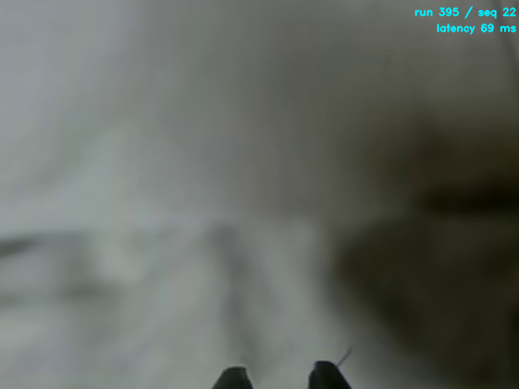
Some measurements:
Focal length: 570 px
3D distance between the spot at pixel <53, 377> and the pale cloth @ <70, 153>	59 mm.
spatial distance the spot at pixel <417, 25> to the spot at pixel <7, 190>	103 mm.
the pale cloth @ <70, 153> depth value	132 mm.
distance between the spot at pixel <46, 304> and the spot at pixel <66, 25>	68 mm.
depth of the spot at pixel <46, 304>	139 mm.
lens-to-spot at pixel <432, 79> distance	103 mm.
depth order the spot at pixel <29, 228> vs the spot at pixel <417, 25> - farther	The spot at pixel <29, 228>.
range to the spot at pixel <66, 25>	139 mm.
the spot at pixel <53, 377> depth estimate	146 mm.
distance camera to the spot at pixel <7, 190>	141 mm.
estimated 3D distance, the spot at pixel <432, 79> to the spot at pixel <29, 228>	98 mm.
